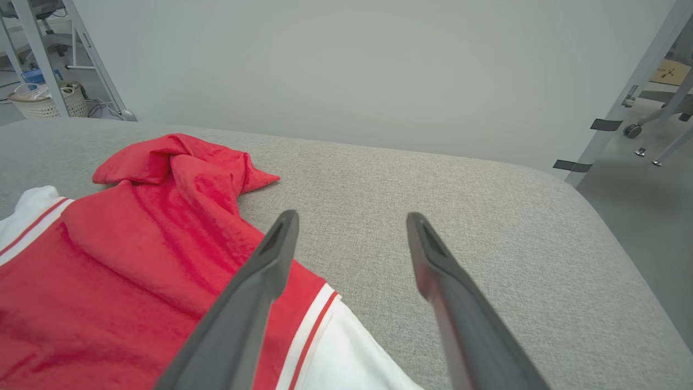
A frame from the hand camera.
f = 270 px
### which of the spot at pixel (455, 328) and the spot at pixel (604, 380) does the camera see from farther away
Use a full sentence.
When the spot at pixel (455, 328) and the spot at pixel (604, 380) are compared by camera distance, the farther is the spot at pixel (604, 380).

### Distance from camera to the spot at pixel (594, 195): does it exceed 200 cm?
Nope

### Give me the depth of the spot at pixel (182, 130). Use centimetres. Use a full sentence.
As far as I can tell, the spot at pixel (182, 130) is 47.1 cm from the camera.

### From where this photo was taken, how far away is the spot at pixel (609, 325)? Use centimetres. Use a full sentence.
The camera's distance to the spot at pixel (609, 325) comes out to 22.8 cm.

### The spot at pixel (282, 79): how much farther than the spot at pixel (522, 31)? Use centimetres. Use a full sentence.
The additional distance from the camera to the spot at pixel (282, 79), beyond the spot at pixel (522, 31), is 17.2 cm.

